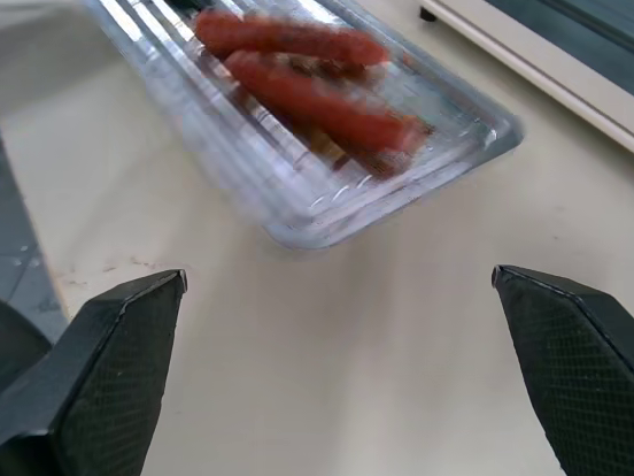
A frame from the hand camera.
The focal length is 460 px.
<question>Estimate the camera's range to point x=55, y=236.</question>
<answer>0.211 m.</answer>
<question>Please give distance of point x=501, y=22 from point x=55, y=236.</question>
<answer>0.294 m.</answer>
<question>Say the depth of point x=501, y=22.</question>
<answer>0.296 m.</answer>
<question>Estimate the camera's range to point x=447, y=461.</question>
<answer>0.162 m.</answer>
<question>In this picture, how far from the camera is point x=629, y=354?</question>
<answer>0.062 m.</answer>
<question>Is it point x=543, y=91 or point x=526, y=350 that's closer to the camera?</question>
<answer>Point x=526, y=350.</answer>
